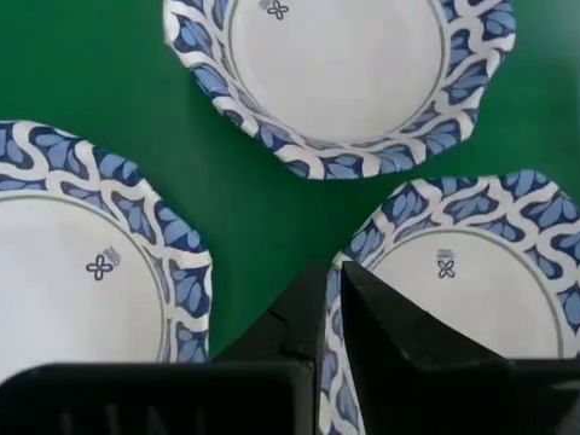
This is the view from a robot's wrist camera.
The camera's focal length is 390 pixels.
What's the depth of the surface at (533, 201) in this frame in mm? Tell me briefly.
191 mm from the camera.

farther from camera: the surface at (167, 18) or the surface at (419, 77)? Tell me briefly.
The surface at (419, 77), I'd say.

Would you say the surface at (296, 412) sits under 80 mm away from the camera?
yep

